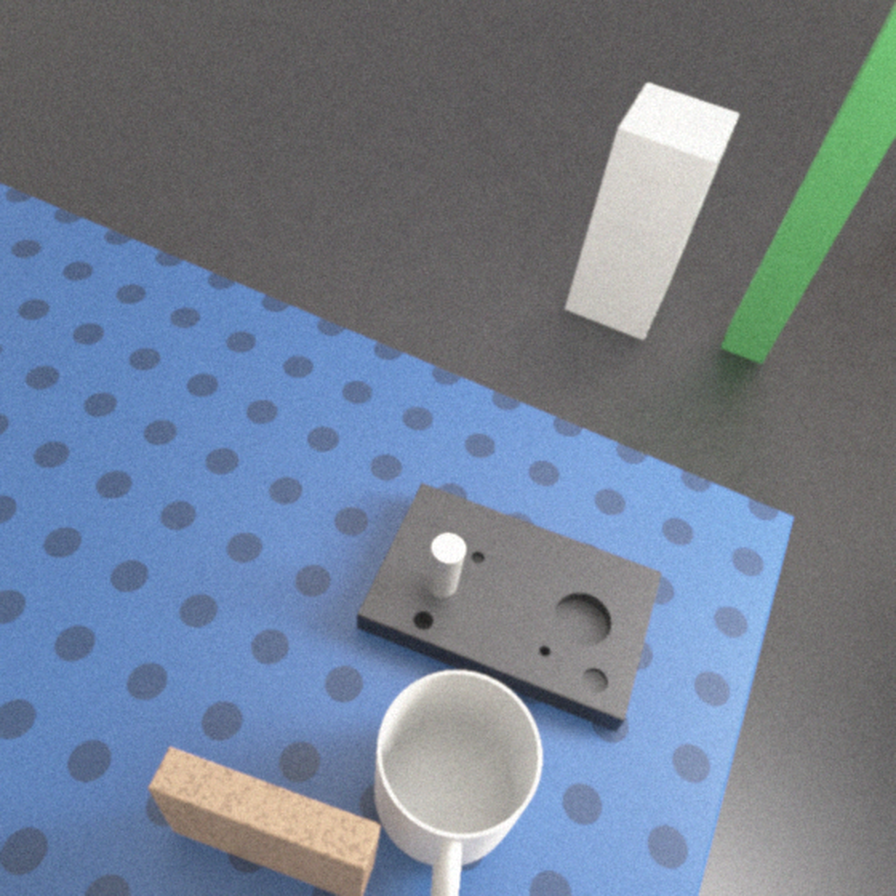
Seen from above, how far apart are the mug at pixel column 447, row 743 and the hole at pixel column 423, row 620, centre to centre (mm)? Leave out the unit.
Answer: 98
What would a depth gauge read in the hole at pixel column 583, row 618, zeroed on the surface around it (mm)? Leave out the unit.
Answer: 11
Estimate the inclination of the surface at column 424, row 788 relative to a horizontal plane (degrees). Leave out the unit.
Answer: 0
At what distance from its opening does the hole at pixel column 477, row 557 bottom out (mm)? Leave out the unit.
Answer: 6
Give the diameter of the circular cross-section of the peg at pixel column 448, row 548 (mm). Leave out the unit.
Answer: 20
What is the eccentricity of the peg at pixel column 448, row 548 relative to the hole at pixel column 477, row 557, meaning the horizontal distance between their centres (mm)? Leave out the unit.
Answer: 32
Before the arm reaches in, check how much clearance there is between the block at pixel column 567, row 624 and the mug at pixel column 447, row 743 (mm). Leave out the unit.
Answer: 30
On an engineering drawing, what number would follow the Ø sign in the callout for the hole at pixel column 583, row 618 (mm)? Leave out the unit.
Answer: 38
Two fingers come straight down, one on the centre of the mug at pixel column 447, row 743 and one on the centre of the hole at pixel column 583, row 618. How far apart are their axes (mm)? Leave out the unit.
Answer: 135
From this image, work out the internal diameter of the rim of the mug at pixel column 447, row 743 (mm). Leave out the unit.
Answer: 82
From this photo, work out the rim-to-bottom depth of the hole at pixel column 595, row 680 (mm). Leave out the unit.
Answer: 5
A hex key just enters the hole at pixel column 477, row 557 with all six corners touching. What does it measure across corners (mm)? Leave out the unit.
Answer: 9
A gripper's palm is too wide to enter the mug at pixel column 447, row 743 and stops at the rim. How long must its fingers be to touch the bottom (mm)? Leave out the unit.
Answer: 71
